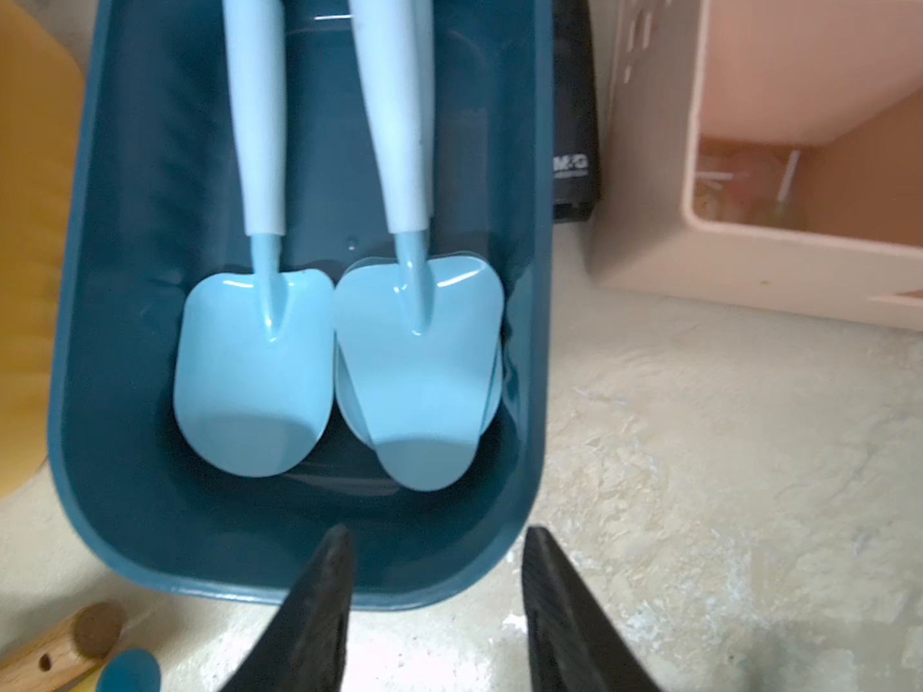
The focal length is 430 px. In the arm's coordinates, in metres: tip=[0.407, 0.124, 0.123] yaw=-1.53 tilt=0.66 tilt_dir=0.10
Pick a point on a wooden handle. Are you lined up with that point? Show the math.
Wooden handle: pixel (67, 650)
Where the gripper would land if lowered straight down: (448, 492)
Error right in the picture ~ -0.151 m
Error up in the picture ~ -0.058 m
Picture right, in the arm's axes = (cos(yaw), sin(yaw)) = (cos(-1.53), sin(-1.53)) = (0.041, -0.999)
Picture up, in the arm's axes = (-sin(yaw), cos(yaw)) = (0.999, 0.041)
Move = error right * picture right + error up * picture up = -0.151 * (0.041, -0.999) + (-0.058) * (0.999, 0.041) = (-0.064, 0.148) m
New position = tip + move = (0.407, 0.124) + (-0.064, 0.148) = (0.343, 0.272) m
Distance to move = sqrt((-0.064)**2 + 0.148**2) = 0.161 m
Lined up (within 0.02 m)? 0.161 >= 0.02, so no
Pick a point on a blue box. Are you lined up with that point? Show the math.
Blue box: pixel (192, 530)
Where the gripper would land if lowered straight down: (448, 492)
Error right in the picture ~ -0.093 m
Error up in the picture ~ -0.010 m
Picture right, in the arm's axes = (cos(yaw), sin(yaw)) = (cos(-1.53), sin(-1.53)) = (0.041, -0.999)
Picture up, in the arm's axes = (-sin(yaw), cos(yaw)) = (0.999, 0.041)
Move = error right * picture right + error up * picture up = -0.093 * (0.041, -0.999) + (-0.010) * (0.999, 0.041) = (-0.014, 0.092) m
New position = tip + move = (0.407, 0.124) + (-0.014, 0.092) = (0.393, 0.216) m
Distance to move = sqrt((-0.014)**2 + 0.092**2) = 0.093 m
Lined up (within 0.02 m)? 0.093 >= 0.02, so no
